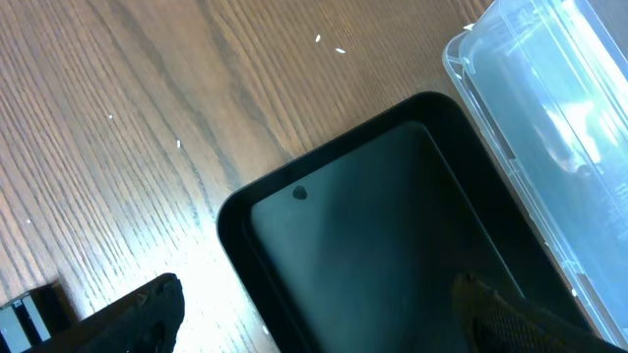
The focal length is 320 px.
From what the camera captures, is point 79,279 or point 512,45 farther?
point 512,45

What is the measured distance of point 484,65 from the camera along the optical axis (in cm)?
27.0

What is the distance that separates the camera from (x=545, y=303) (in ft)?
0.80

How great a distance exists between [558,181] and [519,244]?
7.2 cm

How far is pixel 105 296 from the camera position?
240 millimetres

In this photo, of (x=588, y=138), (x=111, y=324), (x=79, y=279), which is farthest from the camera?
(x=588, y=138)

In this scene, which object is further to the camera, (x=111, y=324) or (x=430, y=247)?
(x=430, y=247)

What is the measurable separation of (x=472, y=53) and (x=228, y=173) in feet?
0.75

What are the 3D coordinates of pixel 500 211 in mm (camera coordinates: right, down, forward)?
(141, 27, 239)

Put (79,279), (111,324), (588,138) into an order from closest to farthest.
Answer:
(111,324) → (79,279) → (588,138)

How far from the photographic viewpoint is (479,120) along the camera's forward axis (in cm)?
26.6

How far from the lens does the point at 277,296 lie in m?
0.24

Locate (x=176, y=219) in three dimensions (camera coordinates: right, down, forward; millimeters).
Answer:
(-107, 34, 249)

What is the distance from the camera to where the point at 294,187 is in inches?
9.93

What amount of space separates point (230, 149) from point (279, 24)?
0.11 metres

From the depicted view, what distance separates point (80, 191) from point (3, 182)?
2.24 inches

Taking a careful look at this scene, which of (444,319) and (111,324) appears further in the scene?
(444,319)

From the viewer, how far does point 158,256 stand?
245 millimetres

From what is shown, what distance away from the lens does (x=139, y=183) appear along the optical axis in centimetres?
25.0

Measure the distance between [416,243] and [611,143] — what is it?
19.1 cm

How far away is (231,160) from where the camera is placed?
0.26 metres

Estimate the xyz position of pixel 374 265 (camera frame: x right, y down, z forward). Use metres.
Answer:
(0.048, 0.070, 0.251)

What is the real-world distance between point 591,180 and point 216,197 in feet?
1.02
